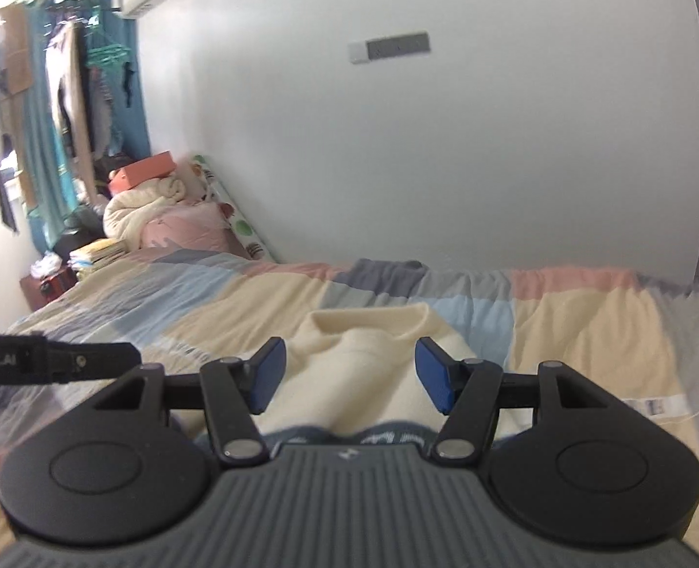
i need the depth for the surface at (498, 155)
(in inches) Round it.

~51 inches

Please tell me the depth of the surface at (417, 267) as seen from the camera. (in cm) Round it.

~66 centimetres

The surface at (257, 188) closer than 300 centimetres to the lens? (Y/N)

Y

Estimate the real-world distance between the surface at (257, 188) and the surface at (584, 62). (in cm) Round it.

~167 centimetres

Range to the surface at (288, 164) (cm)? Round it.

~169 centimetres

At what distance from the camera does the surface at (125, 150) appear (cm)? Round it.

~180 centimetres

